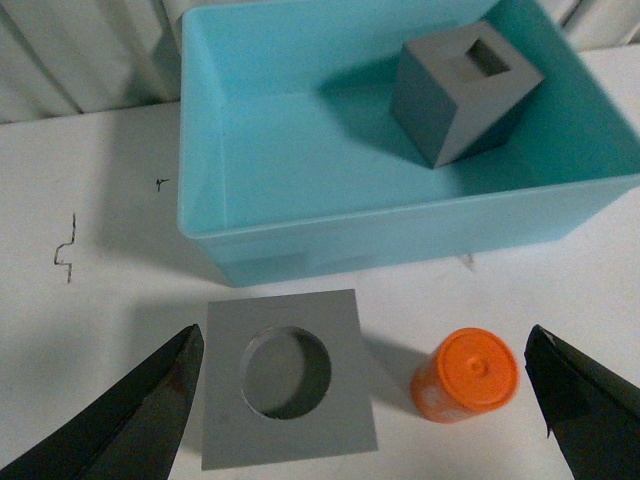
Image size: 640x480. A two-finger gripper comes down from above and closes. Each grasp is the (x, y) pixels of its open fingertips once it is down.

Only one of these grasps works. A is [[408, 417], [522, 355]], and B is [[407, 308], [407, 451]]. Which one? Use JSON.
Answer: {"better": "A", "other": "slips"}

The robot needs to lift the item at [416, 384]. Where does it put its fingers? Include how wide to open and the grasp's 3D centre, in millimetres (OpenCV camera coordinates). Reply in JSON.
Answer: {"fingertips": [[430, 329], [495, 430]], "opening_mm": 68, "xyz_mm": [88, 81, 246]}

